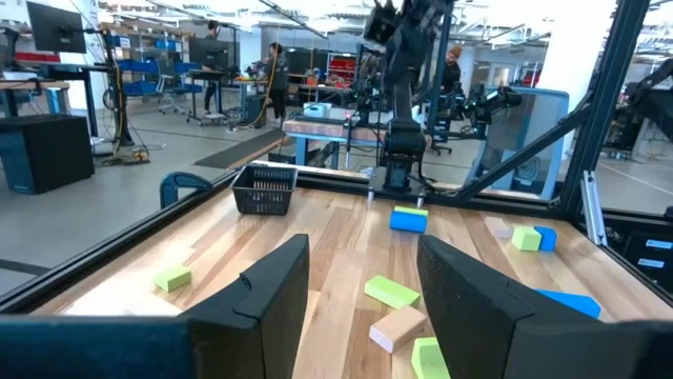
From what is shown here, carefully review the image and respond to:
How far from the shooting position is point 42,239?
2.078 m

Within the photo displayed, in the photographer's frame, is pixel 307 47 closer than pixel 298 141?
No

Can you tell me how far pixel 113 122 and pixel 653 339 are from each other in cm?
482.9

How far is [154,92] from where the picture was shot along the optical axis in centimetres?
425.6

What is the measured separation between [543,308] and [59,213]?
10.249 feet

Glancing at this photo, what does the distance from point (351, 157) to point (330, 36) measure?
275.5cm

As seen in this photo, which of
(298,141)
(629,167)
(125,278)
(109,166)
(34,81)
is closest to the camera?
(125,278)

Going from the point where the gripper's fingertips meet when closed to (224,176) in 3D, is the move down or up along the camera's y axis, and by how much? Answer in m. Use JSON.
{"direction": "up", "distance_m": 0.056}

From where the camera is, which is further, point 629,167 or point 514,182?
point 629,167

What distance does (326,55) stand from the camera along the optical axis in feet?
13.688

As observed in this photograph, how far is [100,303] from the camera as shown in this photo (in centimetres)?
36.5

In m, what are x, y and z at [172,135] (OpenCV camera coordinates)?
(-2.124, -0.736, 4.334)

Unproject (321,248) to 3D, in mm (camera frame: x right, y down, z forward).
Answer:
(-28, 86, 525)

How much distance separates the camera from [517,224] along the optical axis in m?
0.676

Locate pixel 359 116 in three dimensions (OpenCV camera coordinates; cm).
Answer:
(11.2, -43.2, 192.4)

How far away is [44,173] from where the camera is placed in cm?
270.8

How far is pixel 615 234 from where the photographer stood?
2.327ft

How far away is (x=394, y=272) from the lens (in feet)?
1.567

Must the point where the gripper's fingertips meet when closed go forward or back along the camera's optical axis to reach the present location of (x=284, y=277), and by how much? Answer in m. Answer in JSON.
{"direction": "back", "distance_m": 0.035}

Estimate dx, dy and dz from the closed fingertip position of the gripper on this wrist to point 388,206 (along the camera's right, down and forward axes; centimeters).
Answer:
(9.4, 1.0, 60.8)

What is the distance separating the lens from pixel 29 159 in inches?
102.06

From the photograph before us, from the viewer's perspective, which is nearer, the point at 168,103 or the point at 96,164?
the point at 96,164

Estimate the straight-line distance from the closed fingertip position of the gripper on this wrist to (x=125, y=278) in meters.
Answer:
0.413

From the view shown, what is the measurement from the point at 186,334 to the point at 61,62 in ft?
15.118

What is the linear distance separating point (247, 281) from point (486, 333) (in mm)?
51

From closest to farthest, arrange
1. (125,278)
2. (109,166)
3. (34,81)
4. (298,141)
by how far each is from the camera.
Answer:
1. (125,278)
2. (298,141)
3. (34,81)
4. (109,166)

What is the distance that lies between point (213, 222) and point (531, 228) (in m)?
0.544
